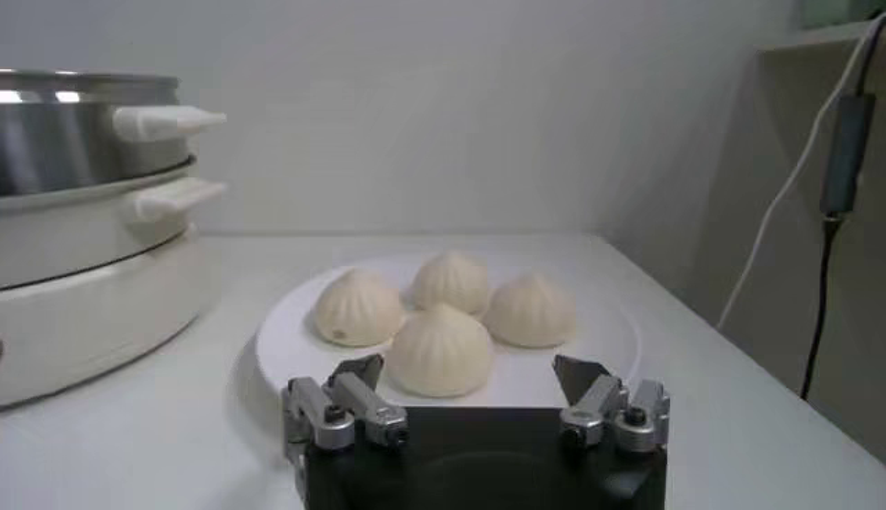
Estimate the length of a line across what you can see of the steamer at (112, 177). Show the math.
Real size ≈ 21.3 cm
Edges: (112, 74), (112, 367)
Size in pixels = 367 - 74 = 293 px
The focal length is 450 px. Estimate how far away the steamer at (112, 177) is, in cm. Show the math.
Distance from the camera = focal length × real size / size in pixels = 450 × 21.3 / 293 = 32.7 cm
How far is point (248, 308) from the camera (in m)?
0.474
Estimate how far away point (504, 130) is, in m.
0.631
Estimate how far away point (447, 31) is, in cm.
58.1
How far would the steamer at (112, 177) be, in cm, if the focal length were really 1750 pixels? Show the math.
Distance from the camera = focal length × real size / size in pixels = 1750 × 21.3 / 293 = 127.2 cm
